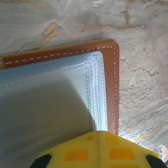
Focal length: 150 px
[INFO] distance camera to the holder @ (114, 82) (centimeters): 9.8
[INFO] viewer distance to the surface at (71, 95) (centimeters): 8.4
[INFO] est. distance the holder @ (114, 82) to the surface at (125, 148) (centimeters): 4.3
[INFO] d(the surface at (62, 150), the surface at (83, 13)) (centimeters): 6.6
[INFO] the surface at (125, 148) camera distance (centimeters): 6.9
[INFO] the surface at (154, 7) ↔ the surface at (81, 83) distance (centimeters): 7.0
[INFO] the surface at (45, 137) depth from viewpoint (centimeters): 8.5
